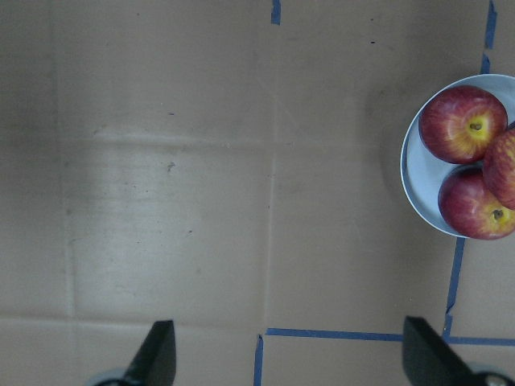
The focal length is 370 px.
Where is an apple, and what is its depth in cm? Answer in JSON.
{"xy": [460, 121], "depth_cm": 35.5}
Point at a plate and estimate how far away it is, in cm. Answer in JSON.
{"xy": [424, 172], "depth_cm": 42.7}
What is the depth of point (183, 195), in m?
0.45
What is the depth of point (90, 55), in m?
0.42
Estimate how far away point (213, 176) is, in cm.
44.1
